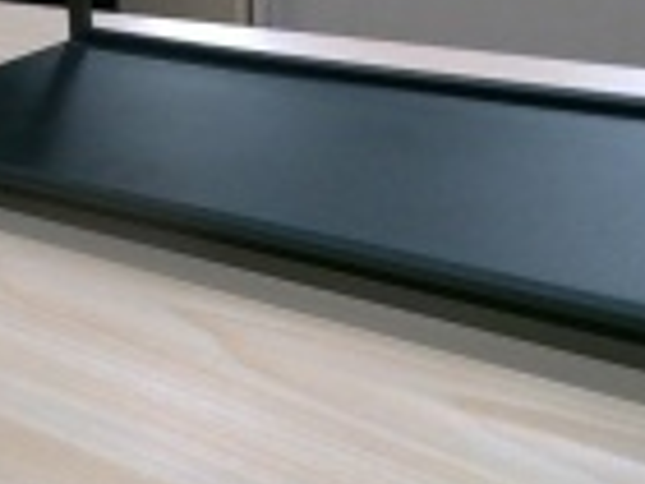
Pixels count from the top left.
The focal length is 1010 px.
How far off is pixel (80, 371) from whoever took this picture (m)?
0.216 meters

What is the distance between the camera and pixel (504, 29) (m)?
1.394 meters

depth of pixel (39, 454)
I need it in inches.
7.4 inches

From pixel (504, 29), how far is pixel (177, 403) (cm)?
125.6 centimeters

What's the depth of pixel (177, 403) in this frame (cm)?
20.7 centimeters

